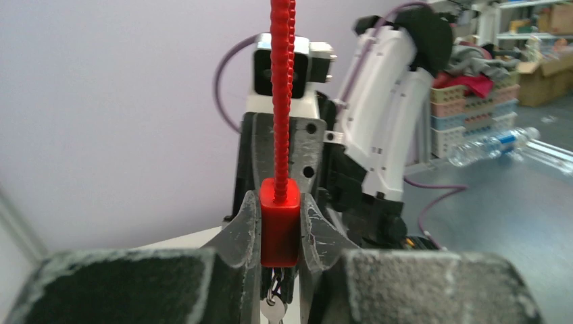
From the camera, how far is the surface at column 406, row 125?
a: 79 cm
b: 42 cm
c: 285 cm
d: 150 cm
b
In this picture, how far from the camera is the surface at column 142, row 165?
a: 15 cm
b: 25 cm
c: 41 cm
d: 69 cm
d
Give me the depth of the surface at column 226, row 90.
a: 66 cm
b: 137 cm
a
When you look at this picture and think about how far things are from the camera, which would you say is nearer, the surface at column 538, row 61 or the surface at column 142, row 228?
a: the surface at column 538, row 61
b: the surface at column 142, row 228
b
